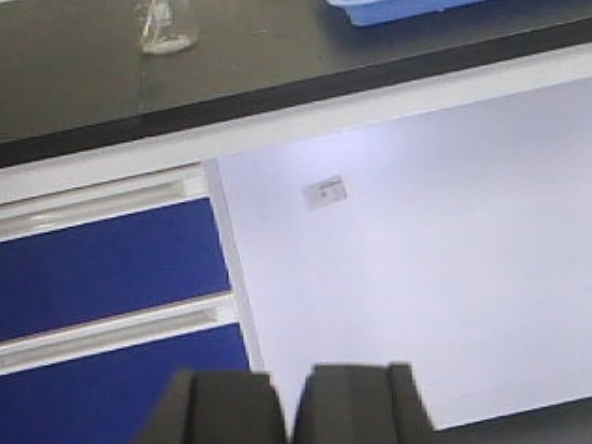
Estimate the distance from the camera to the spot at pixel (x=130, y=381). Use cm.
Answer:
97.4 cm.
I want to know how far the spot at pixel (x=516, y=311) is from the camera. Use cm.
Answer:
141.0 cm.
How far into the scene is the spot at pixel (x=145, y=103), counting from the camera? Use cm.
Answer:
86.3 cm.
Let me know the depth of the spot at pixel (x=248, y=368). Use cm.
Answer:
101.2 cm.
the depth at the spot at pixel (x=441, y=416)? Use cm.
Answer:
147.9 cm.
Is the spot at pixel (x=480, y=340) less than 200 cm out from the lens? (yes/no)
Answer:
Yes.
